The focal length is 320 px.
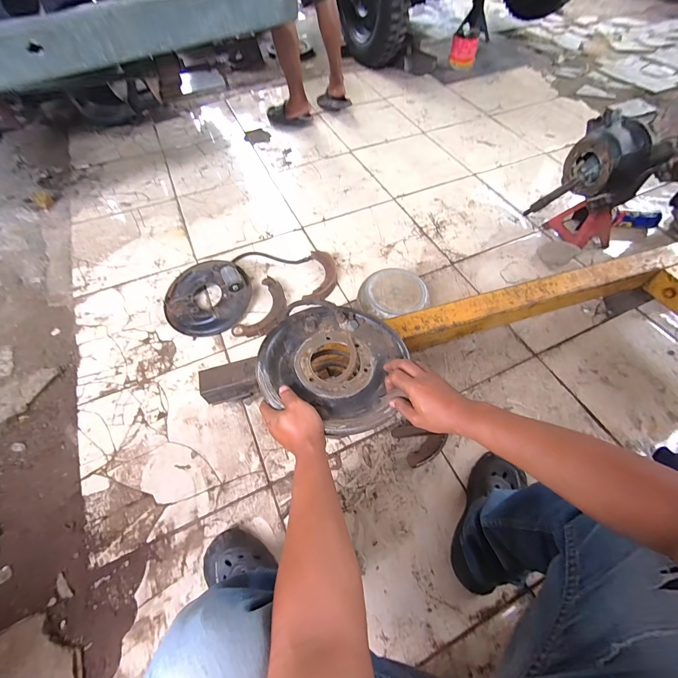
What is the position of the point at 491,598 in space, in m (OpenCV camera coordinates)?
(0.299, 0.507, 0.631)

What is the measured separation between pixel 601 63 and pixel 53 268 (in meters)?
3.042

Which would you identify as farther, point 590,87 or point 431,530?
point 590,87

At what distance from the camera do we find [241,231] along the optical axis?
122.5 centimetres

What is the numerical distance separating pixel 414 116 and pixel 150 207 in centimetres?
135.1

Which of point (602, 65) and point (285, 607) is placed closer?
point (285, 607)

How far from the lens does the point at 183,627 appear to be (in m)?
0.278

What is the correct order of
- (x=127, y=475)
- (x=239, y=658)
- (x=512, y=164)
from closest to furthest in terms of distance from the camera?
(x=239, y=658) → (x=127, y=475) → (x=512, y=164)

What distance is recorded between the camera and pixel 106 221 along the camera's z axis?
127.5 centimetres

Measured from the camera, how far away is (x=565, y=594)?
34.7 cm

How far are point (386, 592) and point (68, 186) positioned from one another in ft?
6.032

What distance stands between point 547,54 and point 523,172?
1309mm

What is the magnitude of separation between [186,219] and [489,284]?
114.5cm

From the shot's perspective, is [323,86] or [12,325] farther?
[323,86]

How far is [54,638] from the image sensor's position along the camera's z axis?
2.000 feet

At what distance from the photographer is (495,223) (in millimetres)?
1245

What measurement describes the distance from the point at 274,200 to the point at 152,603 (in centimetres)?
130.4

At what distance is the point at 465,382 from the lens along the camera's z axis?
0.896 metres

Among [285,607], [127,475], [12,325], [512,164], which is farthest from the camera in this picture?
[512,164]

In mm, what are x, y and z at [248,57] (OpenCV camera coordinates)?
(-559, -1734, 1990)

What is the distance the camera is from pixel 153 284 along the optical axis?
3.571ft

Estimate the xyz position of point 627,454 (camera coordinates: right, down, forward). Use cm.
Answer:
(27.6, 11.1, 31.0)

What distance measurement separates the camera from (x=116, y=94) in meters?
1.653
